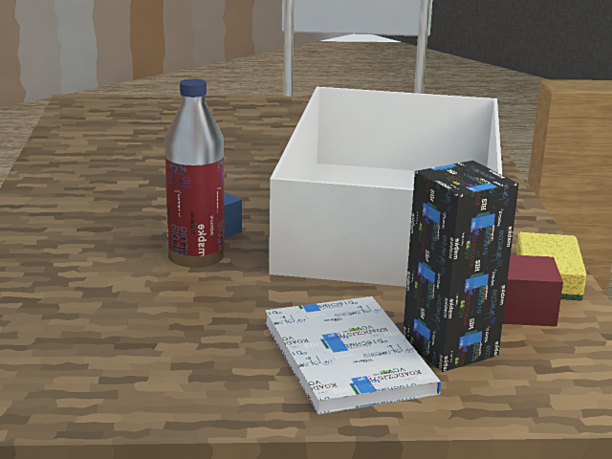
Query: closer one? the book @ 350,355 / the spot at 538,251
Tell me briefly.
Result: Of the book @ 350,355 and the spot at 538,251, the camera is closer to the book @ 350,355.
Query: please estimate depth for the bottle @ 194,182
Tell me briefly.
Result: The bottle @ 194,182 lies at roughly 1.19 metres from the camera.
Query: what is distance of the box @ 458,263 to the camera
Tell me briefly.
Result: From the viewpoint of this photo, the box @ 458,263 is 0.98 metres away.
